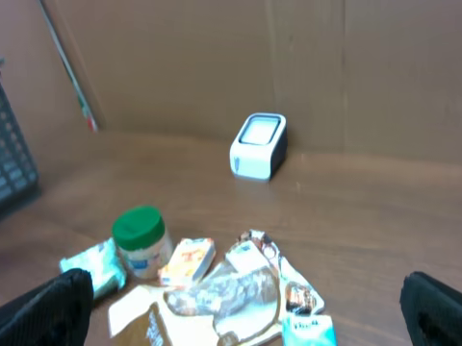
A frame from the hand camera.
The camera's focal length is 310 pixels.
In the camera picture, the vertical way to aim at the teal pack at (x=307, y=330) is down.
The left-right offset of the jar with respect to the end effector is 15cm left.
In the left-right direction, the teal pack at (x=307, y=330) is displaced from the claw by 5cm right.
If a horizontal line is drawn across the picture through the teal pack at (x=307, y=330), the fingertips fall above it.
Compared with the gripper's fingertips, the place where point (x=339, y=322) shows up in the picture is lower.
